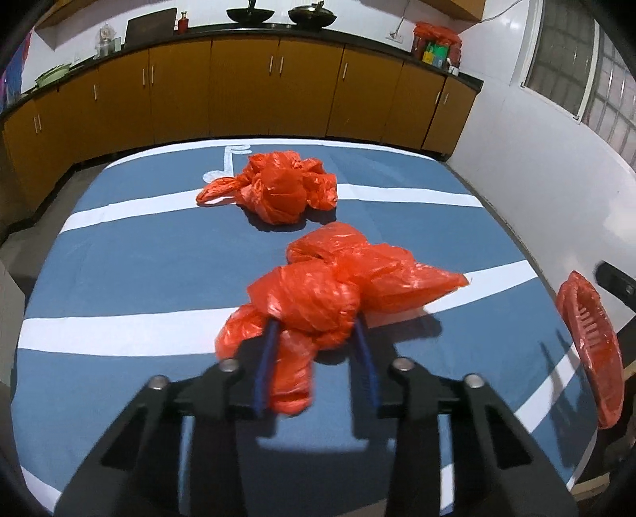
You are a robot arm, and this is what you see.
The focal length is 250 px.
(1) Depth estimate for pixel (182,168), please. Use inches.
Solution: 9.0 in
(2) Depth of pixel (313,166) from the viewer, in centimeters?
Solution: 19.0 cm
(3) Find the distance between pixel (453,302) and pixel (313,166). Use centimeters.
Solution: 15.5 cm
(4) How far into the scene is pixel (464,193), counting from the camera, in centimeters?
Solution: 30.7 cm
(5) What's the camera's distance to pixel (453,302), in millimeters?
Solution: 165 mm
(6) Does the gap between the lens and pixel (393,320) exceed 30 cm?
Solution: no
